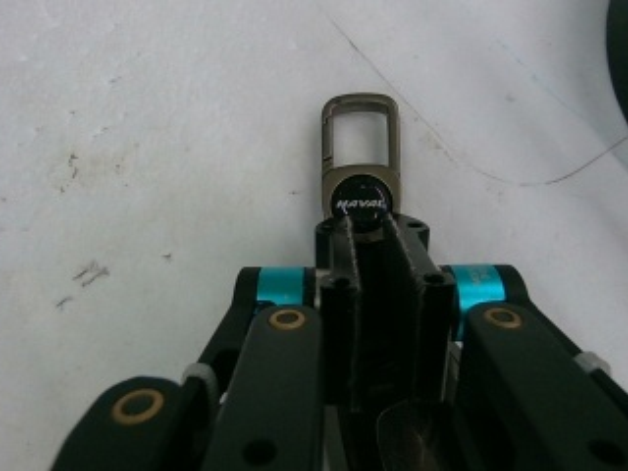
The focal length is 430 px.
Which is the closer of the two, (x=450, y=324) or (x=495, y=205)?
(x=450, y=324)

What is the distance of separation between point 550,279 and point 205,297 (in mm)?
90

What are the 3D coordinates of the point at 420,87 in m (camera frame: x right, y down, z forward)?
(0.032, -0.044, 0.125)

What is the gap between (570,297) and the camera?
10.9cm

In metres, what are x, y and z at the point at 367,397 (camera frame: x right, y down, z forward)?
(0.011, 0.031, 0.082)

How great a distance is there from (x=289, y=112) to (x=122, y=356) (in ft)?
0.260

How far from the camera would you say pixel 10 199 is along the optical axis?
0.391 ft

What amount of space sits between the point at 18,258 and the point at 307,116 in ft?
0.287

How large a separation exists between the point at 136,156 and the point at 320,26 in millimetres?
68

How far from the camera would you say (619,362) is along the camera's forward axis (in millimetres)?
105

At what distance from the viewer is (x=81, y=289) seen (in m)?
0.112

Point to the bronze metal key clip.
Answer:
(358,156)

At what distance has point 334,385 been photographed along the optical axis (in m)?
0.078

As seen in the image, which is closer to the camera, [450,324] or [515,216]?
[450,324]

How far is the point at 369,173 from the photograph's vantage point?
9.3 cm

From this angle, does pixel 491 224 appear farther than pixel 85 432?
Yes

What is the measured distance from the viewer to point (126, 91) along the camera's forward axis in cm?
12.7

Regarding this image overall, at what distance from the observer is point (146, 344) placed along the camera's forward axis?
0.108m
